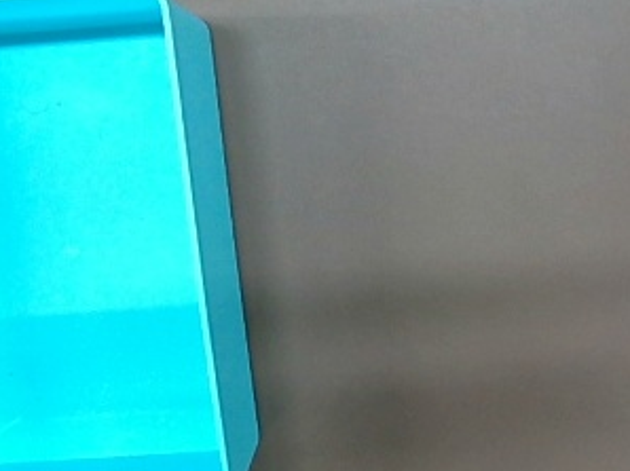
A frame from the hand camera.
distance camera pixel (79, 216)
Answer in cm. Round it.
approximately 59cm
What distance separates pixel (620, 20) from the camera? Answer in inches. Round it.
approximately 20in
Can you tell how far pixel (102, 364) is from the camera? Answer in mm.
approximately 603mm
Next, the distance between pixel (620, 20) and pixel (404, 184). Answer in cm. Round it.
approximately 18cm
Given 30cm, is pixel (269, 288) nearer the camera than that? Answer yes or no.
no
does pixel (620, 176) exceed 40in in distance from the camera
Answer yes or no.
no
